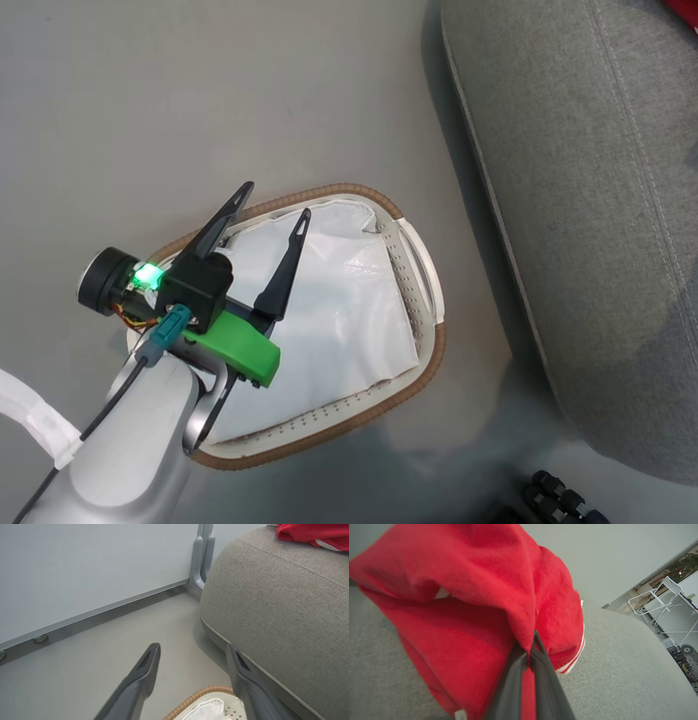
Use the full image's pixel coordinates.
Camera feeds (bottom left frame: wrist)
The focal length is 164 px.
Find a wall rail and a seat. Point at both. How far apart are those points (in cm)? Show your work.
Wall rail: pixel (73, 620), depth: about 45.0 cm
Seat: pixel (309, 625), depth: about 26.6 cm
Gap in the image plane: about 52.2 cm
Depth gap = 45.0 - 26.6 = 18.4 cm
Total distance = sqrt(gap in the image plane^2 + depth gap^2) = sqrt(52.2^2 + 18.4^2) = 55.3 cm
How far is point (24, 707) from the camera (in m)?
0.344
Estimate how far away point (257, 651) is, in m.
0.359
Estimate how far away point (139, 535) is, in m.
0.434
